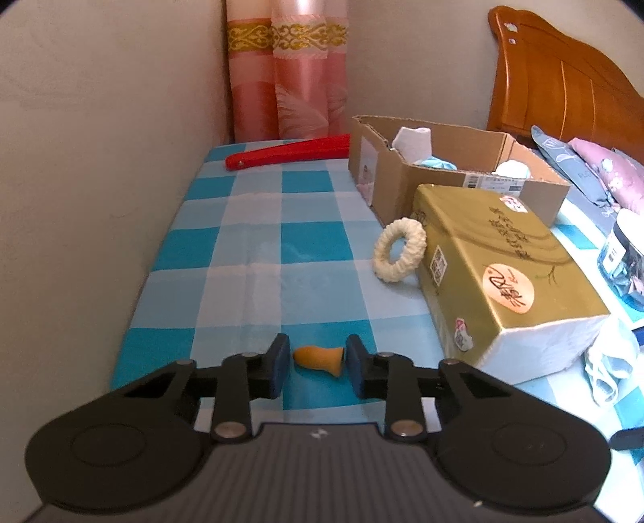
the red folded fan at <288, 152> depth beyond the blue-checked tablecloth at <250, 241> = 124 millimeters
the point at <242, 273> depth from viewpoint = 216 millimeters
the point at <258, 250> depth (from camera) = 236 millimeters
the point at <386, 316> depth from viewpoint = 189 millimeters
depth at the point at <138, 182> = 199 millimeters
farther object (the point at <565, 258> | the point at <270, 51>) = The point at <270, 51>
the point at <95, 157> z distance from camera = 137 millimeters
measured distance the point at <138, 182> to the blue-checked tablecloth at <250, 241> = 107 millimeters
